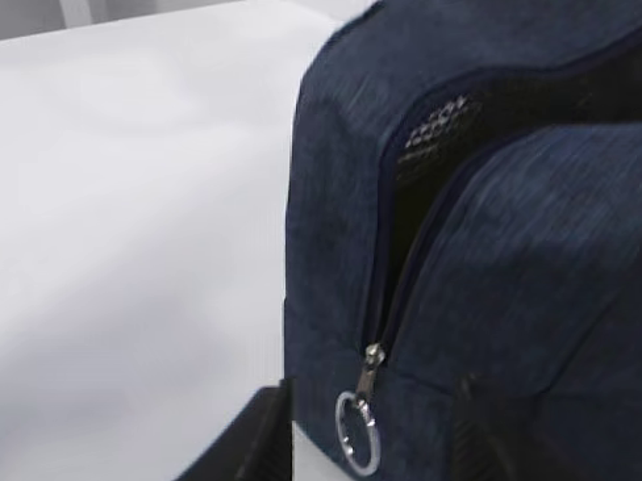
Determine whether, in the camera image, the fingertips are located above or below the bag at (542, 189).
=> Below
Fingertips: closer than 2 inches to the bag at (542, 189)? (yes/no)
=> No
